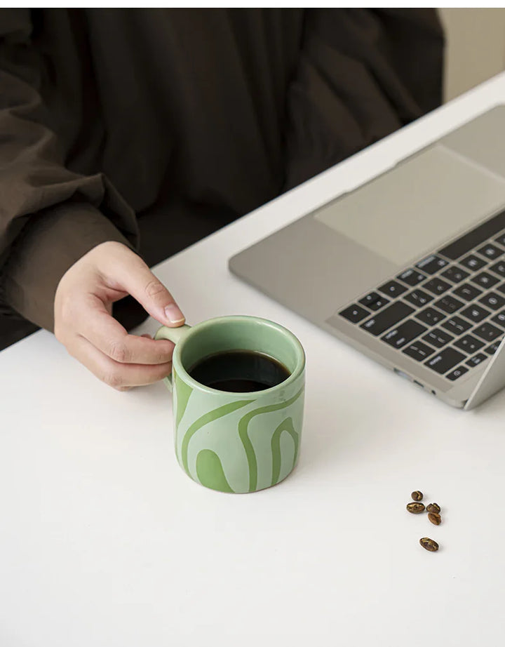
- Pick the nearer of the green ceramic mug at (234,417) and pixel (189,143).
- The green ceramic mug at (234,417).
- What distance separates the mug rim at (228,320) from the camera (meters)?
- 0.881 m.
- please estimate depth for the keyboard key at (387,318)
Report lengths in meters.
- 0.981 m.
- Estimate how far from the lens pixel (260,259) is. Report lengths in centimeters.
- 105.5 cm.
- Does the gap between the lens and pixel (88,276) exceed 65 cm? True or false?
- True.
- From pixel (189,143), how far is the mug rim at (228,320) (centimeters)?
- 54.8 cm.
